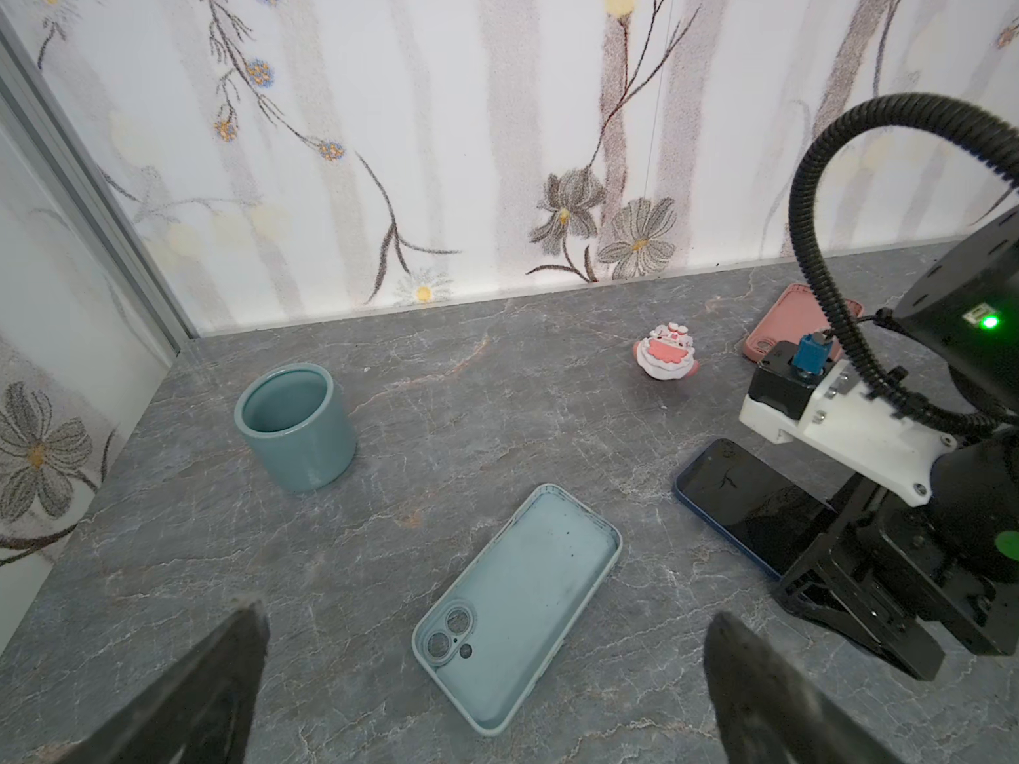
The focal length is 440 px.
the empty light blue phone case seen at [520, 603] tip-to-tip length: 153 millimetres
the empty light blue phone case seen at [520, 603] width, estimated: 78 millimetres
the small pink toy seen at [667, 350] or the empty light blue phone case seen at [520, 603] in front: the empty light blue phone case
